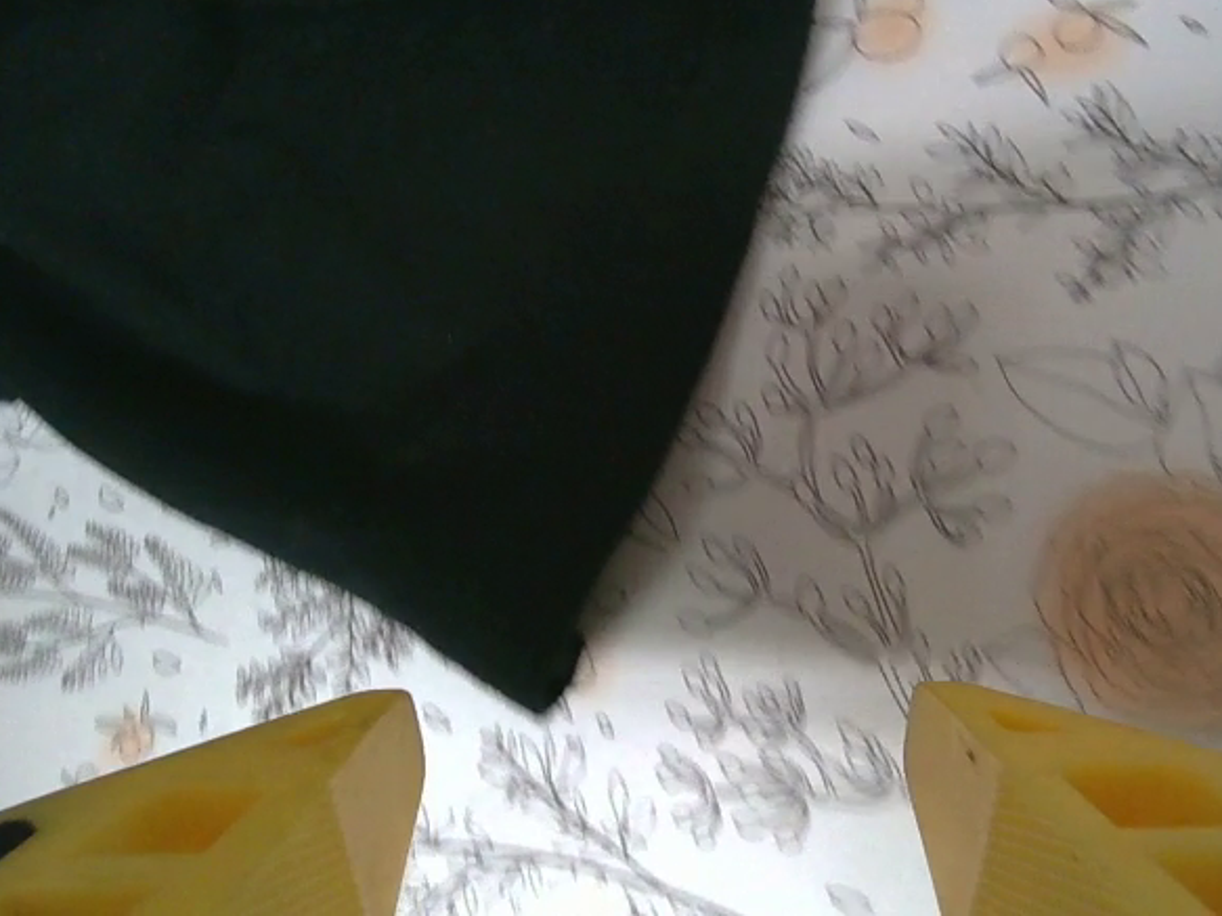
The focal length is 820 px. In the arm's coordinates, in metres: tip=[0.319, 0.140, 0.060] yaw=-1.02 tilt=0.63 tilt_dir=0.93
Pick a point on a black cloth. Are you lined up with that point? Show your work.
Black cloth: pixel (365, 204)
Going straight down, the gripper lands at: (730, 661)
Offset right in the image ~ -0.067 m
Offset up in the image ~ 0.084 m
Image right, in the arm's axes = (cos(yaw), sin(yaw)) = (cos(-1.02), sin(-1.02)) = (0.523, -0.852)
Image up, in the arm's axes = (-sin(yaw), cos(yaw)) = (0.852, 0.523)
Move = offset right * image right + offset up * image up = -0.067 * (0.523, -0.852) + 0.084 * (0.852, 0.523) = (0.037, 0.101) m
Target = tip + move = (0.319, 0.140) + (0.037, 0.101) = (0.356, 0.241) m
Distance to move = sqrt(0.037**2 + 0.101**2) = 0.108 m
Lined up (within 0.02 m)? 0.108 >= 0.02, so no
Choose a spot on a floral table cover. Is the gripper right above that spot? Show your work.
Floral table cover: pixel (1032, 275)
Going straight down, the gripper lands at: (730, 661)
Offset right in the image ~ 0.051 m
Offset up in the image ~ 0.062 m
Image right, in the arm's axes = (cos(yaw), sin(yaw)) = (cos(-1.02), sin(-1.02)) = (0.523, -0.852)
Image up, in the arm's axes = (-sin(yaw), cos(yaw)) = (0.852, 0.523)
Move = offset right * image right + offset up * image up = 0.051 * (0.523, -0.852) + 0.062 * (0.852, 0.523) = (0.079, -0.011) m
Target = tip + move = (0.319, 0.140) + (0.079, -0.011) = (0.398, 0.129) m
Distance to move = sqrt(0.079**2 + (-0.011)**2) = 0.080 m
Lined up (within 0.02 m)? 0.080 >= 0.02, so no
